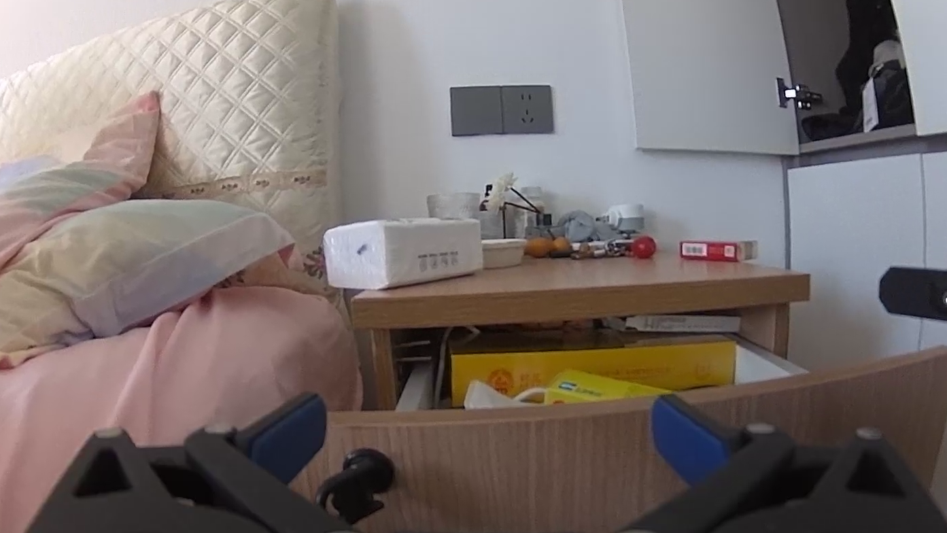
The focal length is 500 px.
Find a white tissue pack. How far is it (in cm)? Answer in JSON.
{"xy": [413, 249], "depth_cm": 43.0}
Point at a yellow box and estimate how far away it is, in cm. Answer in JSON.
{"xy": [511, 363], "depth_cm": 40.8}
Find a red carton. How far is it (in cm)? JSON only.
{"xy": [693, 249], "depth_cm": 56.1}
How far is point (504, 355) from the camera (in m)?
0.408
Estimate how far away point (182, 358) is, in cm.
30.1
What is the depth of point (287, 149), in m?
0.650
